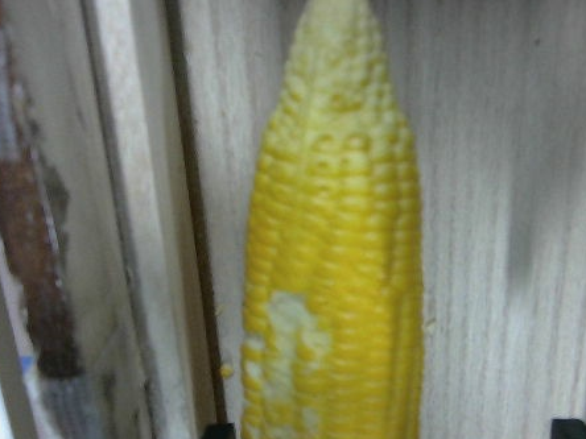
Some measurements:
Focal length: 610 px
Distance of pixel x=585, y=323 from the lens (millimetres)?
192 millimetres
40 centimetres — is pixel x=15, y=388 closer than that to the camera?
Yes
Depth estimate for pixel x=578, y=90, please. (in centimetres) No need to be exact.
17 centimetres
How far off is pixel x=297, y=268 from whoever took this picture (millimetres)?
124 millimetres
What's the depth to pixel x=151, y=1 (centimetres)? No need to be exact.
15 centimetres
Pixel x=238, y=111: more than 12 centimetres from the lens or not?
Yes
